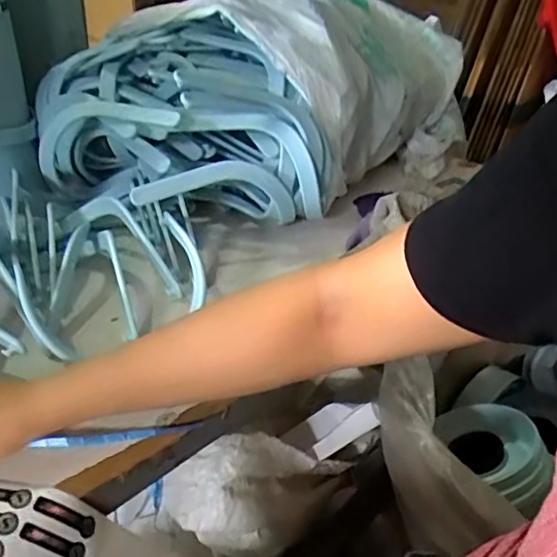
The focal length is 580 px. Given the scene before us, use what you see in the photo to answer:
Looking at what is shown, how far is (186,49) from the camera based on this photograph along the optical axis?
80.8cm

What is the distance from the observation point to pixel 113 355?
43.3 centimetres

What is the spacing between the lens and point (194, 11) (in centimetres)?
75.3

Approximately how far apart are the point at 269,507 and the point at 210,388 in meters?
0.39

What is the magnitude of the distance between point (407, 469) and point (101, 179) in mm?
577

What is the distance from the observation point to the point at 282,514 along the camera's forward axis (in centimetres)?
76.5

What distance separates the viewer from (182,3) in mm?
748

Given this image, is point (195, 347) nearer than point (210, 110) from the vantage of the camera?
Yes

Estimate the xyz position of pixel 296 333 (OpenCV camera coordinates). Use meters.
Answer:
(0.013, 0.040, 0.419)

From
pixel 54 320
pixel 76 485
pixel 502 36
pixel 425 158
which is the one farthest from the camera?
pixel 502 36

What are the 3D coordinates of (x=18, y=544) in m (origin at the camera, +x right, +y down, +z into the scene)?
(-0.177, 0.180, 0.387)

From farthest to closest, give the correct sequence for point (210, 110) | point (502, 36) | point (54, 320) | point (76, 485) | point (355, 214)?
1. point (502, 36)
2. point (355, 214)
3. point (210, 110)
4. point (54, 320)
5. point (76, 485)

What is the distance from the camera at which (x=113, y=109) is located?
67.9cm

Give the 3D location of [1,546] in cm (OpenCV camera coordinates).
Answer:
(-18.5, 17.9, 38.1)

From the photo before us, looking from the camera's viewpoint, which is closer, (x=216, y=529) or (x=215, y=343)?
(x=215, y=343)

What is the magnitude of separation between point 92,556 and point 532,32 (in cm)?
157.8

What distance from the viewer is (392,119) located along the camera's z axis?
80.0 centimetres

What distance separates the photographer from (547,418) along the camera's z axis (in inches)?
35.12

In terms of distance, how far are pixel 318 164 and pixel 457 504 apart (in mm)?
412

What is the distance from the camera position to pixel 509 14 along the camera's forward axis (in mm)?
1492

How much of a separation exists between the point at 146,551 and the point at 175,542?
1.222 ft

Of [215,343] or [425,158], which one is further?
[425,158]

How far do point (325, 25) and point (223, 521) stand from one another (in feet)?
2.13
